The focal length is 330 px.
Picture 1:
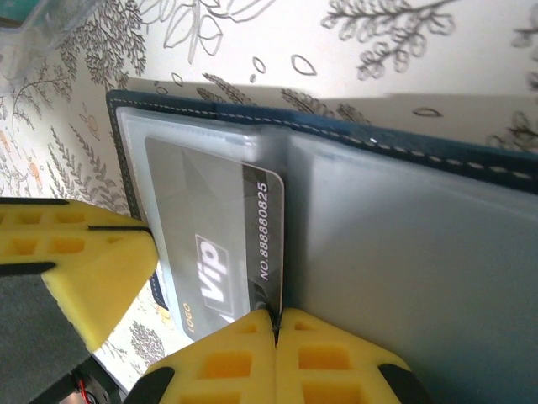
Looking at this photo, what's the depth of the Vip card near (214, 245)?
9.9 cm
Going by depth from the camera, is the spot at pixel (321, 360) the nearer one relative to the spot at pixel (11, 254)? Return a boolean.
true
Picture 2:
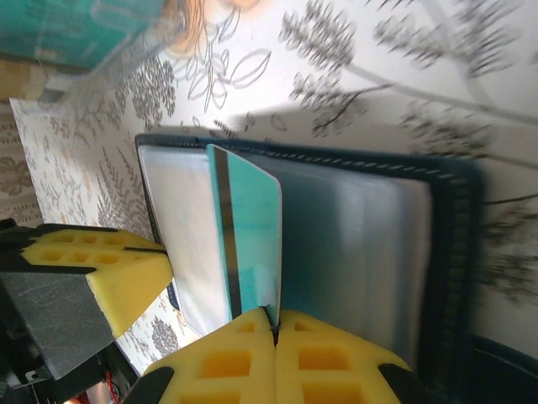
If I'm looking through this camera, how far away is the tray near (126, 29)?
12.9 cm
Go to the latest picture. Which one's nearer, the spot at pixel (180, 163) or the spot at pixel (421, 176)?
the spot at pixel (421, 176)
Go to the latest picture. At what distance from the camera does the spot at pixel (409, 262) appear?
7.3 cm
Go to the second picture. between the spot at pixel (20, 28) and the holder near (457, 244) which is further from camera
the spot at pixel (20, 28)
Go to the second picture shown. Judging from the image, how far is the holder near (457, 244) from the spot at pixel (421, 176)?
1.6 cm
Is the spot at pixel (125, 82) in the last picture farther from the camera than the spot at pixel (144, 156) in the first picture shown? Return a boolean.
true
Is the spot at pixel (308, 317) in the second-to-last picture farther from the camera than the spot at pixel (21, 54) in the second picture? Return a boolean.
false
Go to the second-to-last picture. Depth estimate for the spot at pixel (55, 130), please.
18.5 cm
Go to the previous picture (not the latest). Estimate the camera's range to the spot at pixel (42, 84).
17.4 cm
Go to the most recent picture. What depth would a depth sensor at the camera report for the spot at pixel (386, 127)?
7.7 cm
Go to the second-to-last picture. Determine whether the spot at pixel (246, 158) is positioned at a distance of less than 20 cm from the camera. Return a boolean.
true
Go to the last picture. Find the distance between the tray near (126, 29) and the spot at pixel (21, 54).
7.4 cm
